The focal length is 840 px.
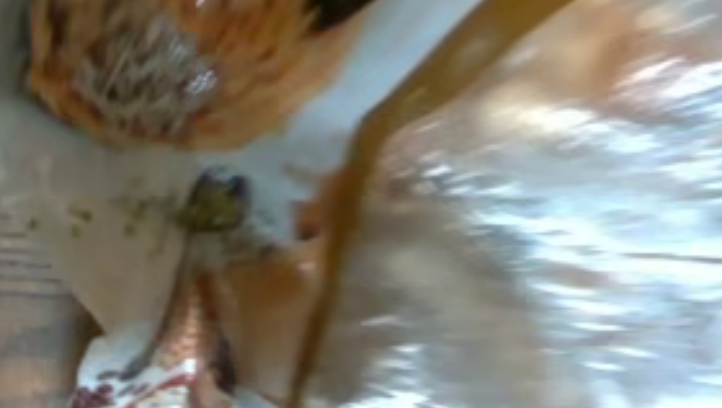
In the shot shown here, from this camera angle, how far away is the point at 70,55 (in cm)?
9.5

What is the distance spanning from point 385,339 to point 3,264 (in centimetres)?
5.8

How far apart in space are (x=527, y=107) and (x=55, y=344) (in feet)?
0.276

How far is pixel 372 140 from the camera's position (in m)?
0.109

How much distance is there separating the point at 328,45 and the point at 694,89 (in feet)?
0.143

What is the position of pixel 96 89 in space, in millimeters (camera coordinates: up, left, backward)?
(14, 32, -96)

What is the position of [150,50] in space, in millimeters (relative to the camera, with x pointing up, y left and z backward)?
(18, 24, -93)

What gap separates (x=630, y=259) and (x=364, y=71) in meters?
0.047

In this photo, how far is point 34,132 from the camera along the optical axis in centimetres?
10.2

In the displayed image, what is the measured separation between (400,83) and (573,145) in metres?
0.023

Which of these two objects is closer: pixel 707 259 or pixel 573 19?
pixel 573 19

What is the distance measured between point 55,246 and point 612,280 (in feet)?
0.255

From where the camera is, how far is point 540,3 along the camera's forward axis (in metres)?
0.100

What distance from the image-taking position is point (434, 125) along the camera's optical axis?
107 mm

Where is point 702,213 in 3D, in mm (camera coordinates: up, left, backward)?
(-1, -44, -120)

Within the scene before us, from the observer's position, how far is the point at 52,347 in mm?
136

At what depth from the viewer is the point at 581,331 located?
0.415ft

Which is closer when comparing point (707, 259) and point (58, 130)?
point (58, 130)

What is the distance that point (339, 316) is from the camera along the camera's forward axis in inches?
4.62

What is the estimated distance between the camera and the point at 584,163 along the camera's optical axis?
11.2 centimetres
